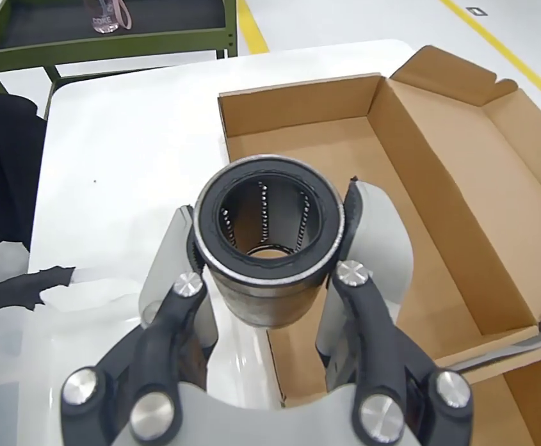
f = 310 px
Estimate how far from the lens the spot at pixel (9, 154) is. Use millimeters.
417 millimeters
The spot at pixel (140, 205) closer than 210 millimeters to the lens?
Nope
Give the 3D distance separating the spot at pixel (140, 205) and the spot at pixel (9, 154). Use millimeters.
230 millimeters
Camera-to-spot at pixel (72, 249) range? Use millimeters.
333 millimeters
